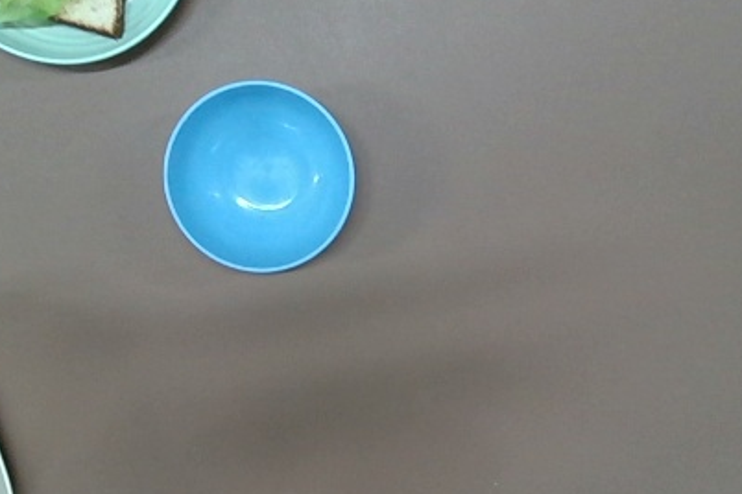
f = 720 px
Horizontally speaking, does the blue bowl at (259, 174) need to move left or right to be in the middle of the image? -> right
is a 200 mm opening between the fingers too small for the blue bowl at (259, 174)? -> nope
